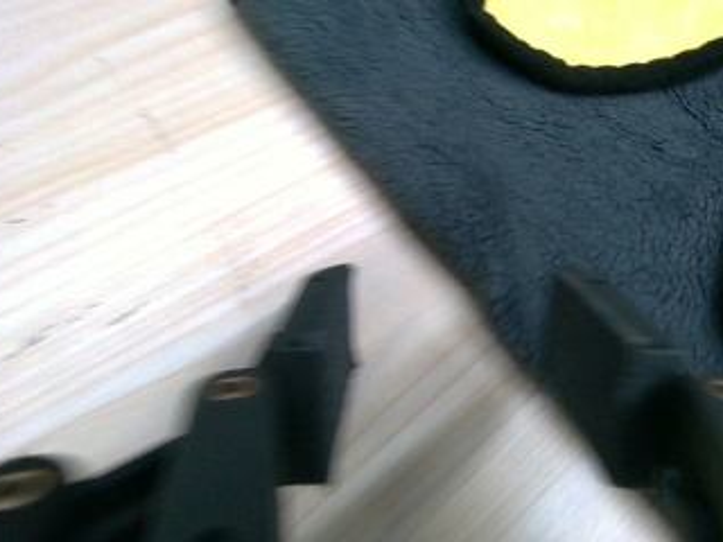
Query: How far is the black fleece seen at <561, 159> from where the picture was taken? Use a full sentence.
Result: The photo places the black fleece seen at <561, 159> at a depth of 14.0 centimeters.
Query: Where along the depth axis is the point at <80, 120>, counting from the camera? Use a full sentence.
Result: The distance from the camera to the point at <80, 120> is 14.8 centimeters.
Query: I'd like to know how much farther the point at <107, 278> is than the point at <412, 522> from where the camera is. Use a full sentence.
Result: Relative to the camera, the point at <107, 278> is deeper than the point at <412, 522> by 2.3 centimeters.
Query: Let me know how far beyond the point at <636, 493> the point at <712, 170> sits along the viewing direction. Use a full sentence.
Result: Relative to the camera, the point at <712, 170> is deeper than the point at <636, 493> by 3.6 centimeters.
